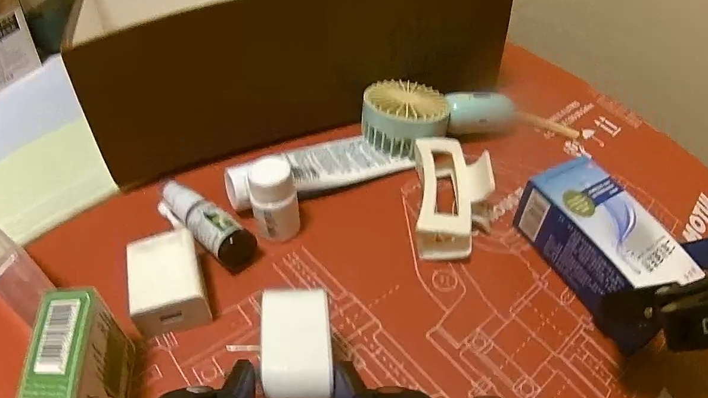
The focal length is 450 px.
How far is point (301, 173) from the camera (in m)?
0.280
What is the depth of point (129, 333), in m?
0.237
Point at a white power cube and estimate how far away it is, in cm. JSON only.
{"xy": [294, 335], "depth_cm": 15.6}
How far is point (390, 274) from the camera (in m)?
0.250
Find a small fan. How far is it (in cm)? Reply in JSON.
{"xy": [399, 111], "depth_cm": 28.3}
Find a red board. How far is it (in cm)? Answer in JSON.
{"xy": [488, 324], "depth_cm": 22.3}
